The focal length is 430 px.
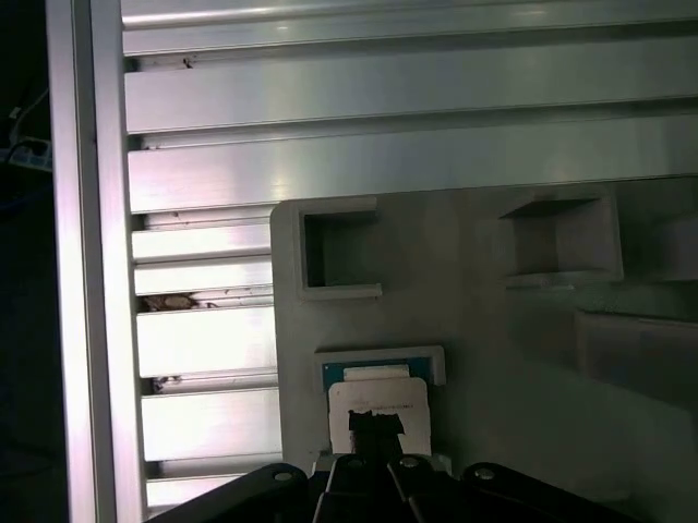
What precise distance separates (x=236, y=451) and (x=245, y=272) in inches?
3.38

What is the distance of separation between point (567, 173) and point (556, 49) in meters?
0.063

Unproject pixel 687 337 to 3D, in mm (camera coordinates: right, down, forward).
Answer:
(109, 23, 138)

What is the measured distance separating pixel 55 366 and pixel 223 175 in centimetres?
104.6

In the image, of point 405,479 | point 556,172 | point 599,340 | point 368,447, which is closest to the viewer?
point 405,479

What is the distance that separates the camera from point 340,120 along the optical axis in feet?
0.697

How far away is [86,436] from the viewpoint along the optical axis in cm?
20.4

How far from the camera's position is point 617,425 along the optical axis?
0.202 metres

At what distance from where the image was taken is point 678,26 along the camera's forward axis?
216 millimetres

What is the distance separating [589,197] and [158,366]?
8.05 inches

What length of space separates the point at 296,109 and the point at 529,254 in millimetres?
133

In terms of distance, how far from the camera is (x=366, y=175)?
0.690 ft

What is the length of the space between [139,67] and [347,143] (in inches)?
4.43

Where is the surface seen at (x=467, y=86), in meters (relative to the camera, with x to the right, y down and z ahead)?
(0.059, -0.090, 0.213)

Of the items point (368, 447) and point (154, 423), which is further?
point (154, 423)

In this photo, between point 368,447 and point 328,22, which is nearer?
point 368,447

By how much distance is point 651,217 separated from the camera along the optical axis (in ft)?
0.676

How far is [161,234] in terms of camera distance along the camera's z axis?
210 mm

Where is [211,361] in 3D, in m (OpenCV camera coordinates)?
(-0.066, 0.046, 0.207)

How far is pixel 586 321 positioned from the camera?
7.80 inches

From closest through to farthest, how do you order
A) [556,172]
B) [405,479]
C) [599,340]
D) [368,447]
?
1. [405,479]
2. [368,447]
3. [599,340]
4. [556,172]

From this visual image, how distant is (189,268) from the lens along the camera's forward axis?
21.0cm
